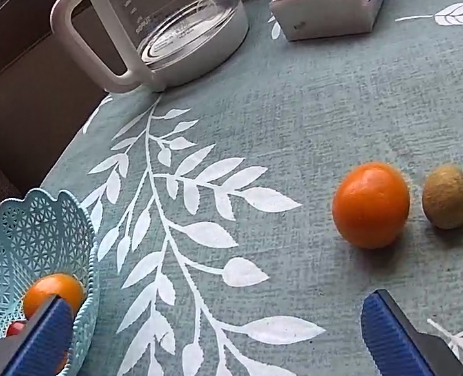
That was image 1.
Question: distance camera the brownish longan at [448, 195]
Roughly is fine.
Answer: 159 mm.

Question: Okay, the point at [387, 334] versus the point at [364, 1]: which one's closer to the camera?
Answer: The point at [387, 334].

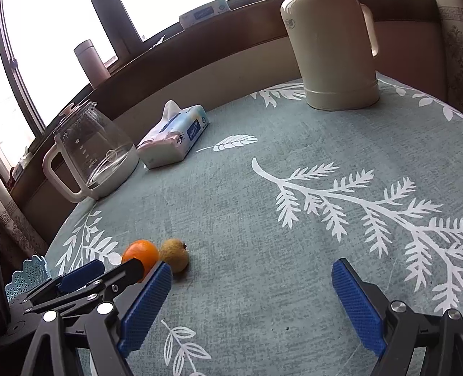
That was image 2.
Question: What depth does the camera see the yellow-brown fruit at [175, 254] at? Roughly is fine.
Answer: 175 mm.

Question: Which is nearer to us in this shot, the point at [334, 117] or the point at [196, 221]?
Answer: The point at [196, 221].

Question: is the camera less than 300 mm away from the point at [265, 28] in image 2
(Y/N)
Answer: N.

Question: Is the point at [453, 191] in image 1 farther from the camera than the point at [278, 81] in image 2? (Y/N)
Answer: N.

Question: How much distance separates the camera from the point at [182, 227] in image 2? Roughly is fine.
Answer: 225 mm.

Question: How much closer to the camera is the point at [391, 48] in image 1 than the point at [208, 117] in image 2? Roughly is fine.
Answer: 184 mm.

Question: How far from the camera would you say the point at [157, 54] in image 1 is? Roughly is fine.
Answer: 423 mm.

